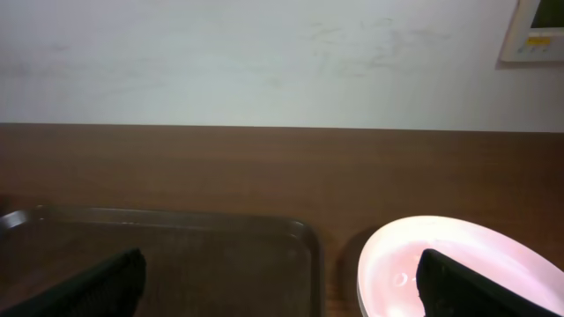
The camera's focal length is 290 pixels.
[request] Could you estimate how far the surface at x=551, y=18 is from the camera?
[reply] 48.2 centimetres
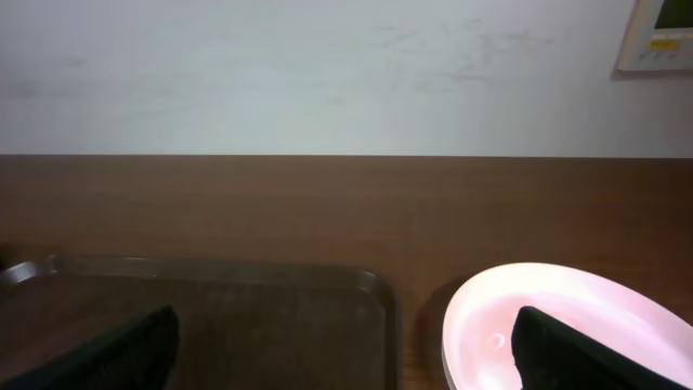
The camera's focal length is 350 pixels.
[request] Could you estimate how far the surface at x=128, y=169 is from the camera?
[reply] 62.4 centimetres
